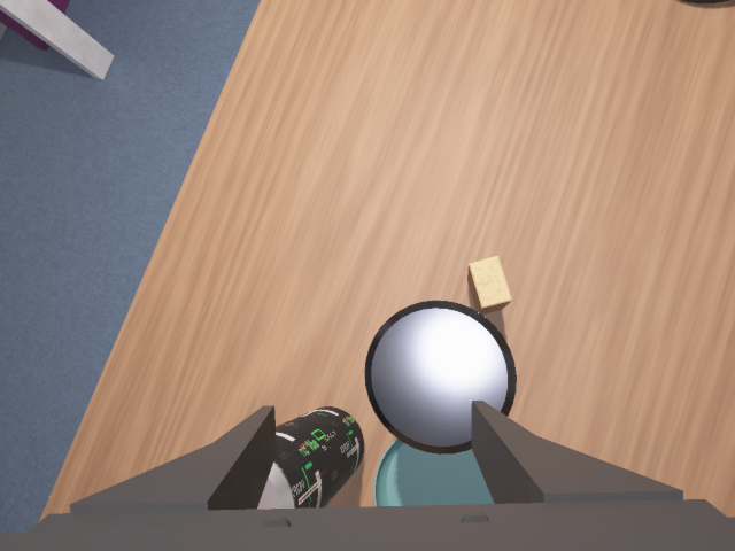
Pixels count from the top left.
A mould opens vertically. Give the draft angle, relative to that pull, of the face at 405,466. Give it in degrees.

approximately 90 degrees

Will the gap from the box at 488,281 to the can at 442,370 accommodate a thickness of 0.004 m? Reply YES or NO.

YES

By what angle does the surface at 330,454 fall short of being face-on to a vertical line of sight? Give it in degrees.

approximately 90 degrees

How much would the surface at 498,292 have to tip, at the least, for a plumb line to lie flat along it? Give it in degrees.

approximately 90 degrees

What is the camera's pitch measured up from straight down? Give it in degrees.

approximately 16 degrees

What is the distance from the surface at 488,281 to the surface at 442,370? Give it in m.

approximately 0.078 m

